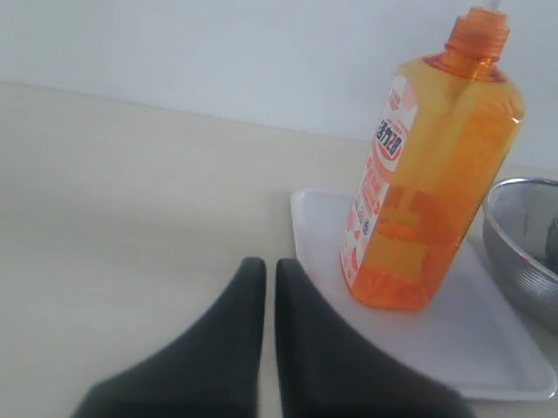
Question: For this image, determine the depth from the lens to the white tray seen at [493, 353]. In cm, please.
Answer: Roughly 34.9 centimeters.

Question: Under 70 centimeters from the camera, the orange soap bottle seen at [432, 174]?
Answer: Yes.

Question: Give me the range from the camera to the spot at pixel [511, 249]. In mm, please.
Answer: Around 363 millimeters.

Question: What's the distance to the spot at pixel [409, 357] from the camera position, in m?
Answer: Depth: 0.332 meters.

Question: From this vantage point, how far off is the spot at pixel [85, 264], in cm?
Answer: It's 35.7 centimeters away.

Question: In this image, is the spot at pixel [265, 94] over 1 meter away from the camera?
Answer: No.

